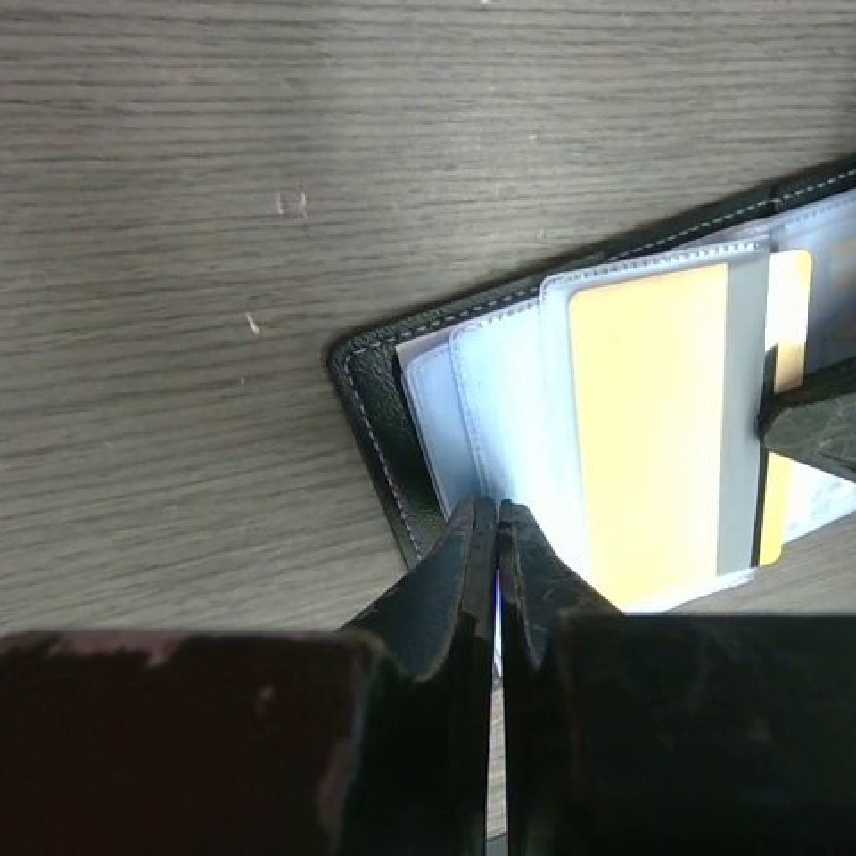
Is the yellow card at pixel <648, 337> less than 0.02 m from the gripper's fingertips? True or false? False.
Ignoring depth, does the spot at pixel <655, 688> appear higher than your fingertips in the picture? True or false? False.
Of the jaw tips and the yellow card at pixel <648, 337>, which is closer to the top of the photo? The yellow card at pixel <648, 337> is nearer the top of the photo than the jaw tips.
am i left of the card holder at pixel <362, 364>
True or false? False.
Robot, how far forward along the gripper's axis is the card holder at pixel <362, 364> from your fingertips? The card holder at pixel <362, 364>: 1.3 cm.
